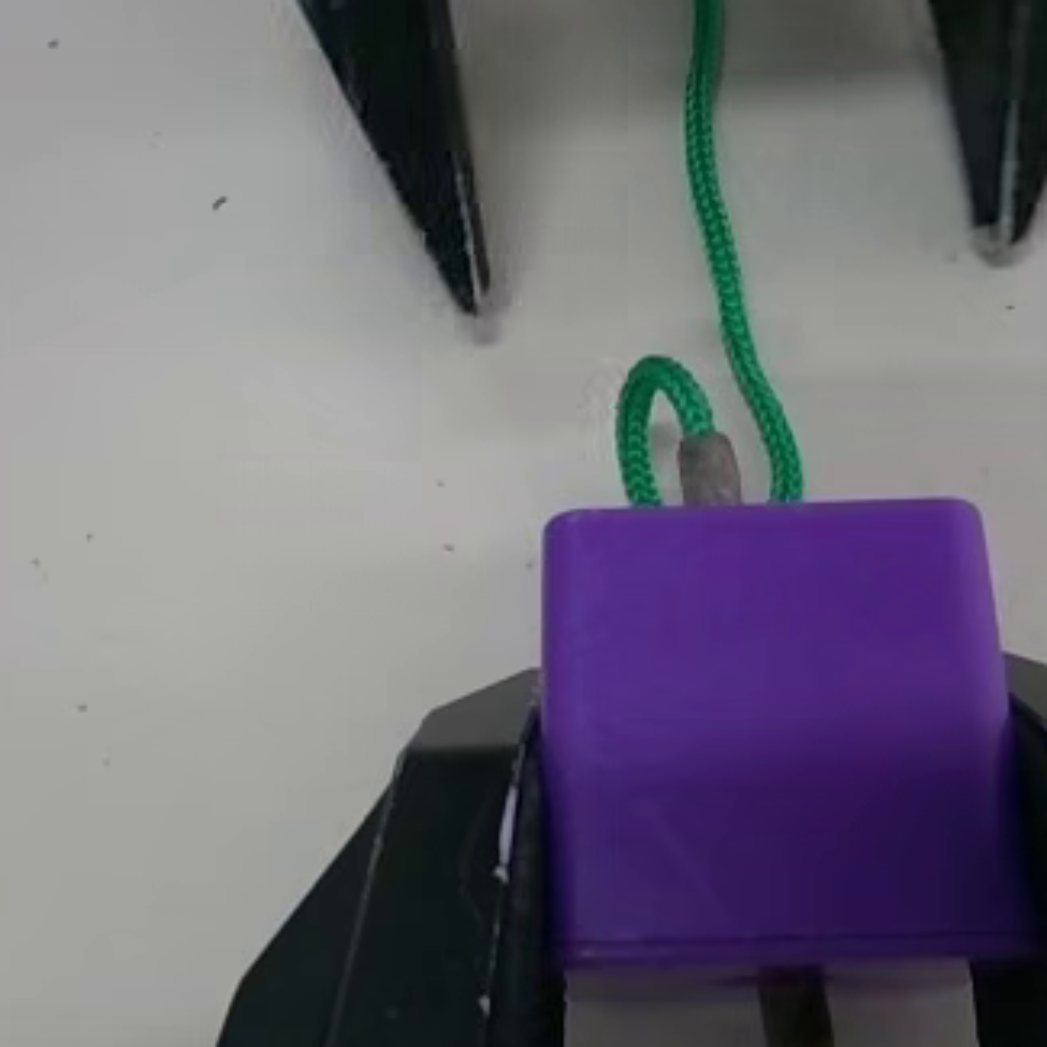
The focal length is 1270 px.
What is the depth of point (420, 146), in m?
0.105
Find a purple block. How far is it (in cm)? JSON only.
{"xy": [774, 681], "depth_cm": 7.8}
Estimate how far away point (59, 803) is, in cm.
10.2
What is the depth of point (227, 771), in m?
0.102
